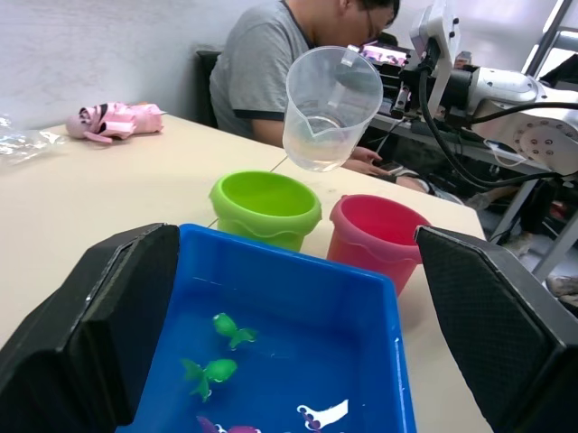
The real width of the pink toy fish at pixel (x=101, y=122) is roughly 6.1 centimeters.
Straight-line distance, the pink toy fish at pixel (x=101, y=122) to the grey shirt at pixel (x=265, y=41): 42.8 centimeters.
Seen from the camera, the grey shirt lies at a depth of 83.0 centimeters.
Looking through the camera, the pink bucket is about 33.3 centimeters away.
